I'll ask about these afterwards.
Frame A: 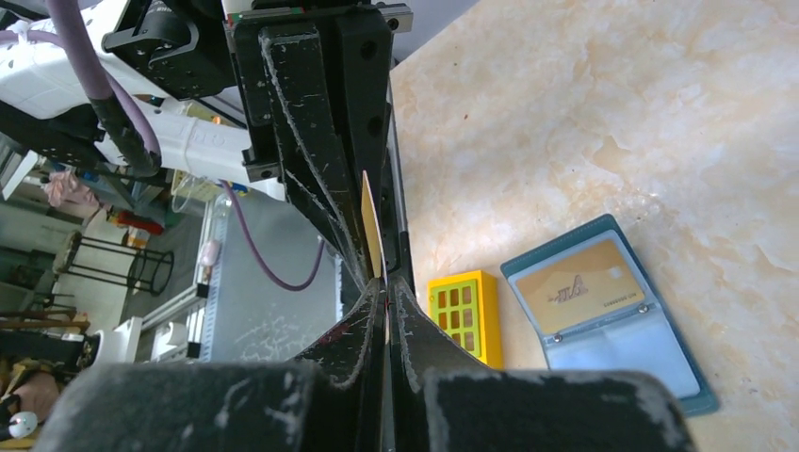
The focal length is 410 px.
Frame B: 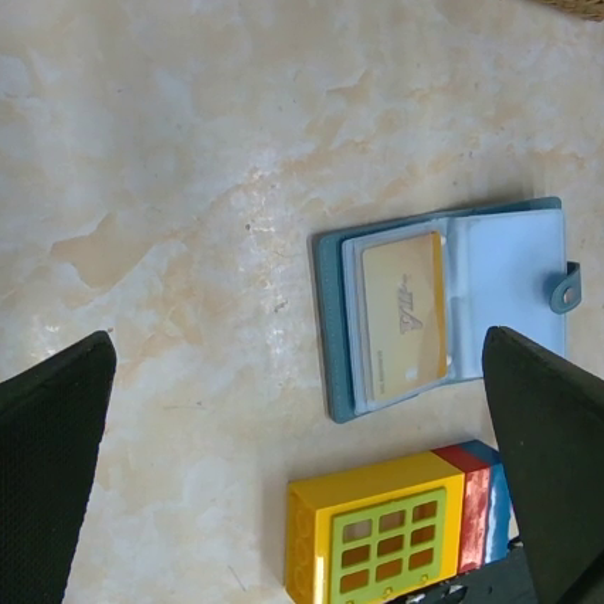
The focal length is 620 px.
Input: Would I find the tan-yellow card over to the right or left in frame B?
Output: Right
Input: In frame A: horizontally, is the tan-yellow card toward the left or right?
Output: Right
